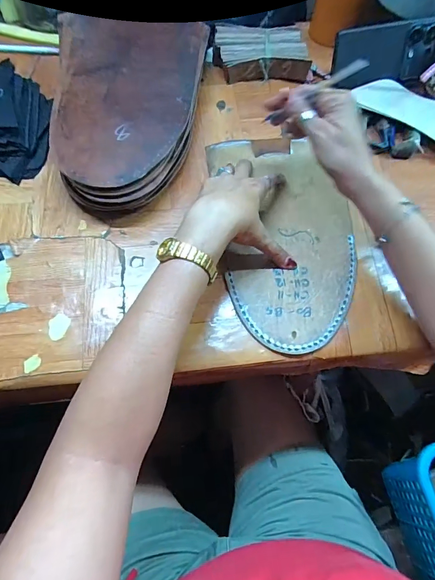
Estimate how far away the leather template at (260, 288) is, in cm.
43.8
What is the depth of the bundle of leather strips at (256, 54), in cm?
54.3
